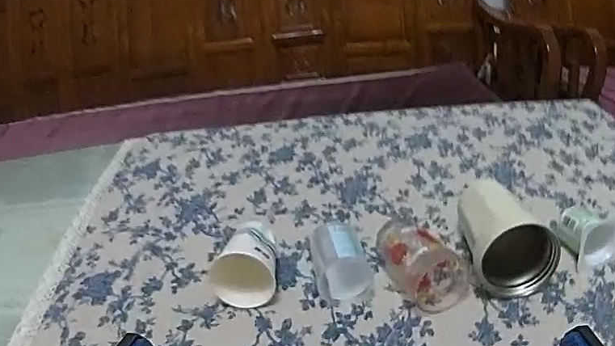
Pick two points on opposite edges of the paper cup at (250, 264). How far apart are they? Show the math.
True size ≈ 6.6 cm
Opposite edges: (212, 263), (275, 266)
Apparent size = √((275 - 212)² + (266 - 263)²) = 63 px
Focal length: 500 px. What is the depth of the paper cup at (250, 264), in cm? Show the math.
Depth = focal length × true size / apparent size = 500 × 6.6 / 63 = 52.4 cm
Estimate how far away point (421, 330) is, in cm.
47.8
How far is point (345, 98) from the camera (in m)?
1.364
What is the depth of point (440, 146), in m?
0.830
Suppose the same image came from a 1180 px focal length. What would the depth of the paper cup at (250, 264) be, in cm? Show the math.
Depth = focal length × true size / apparent size = 1180 × 6.6 / 63 = 123.6 cm
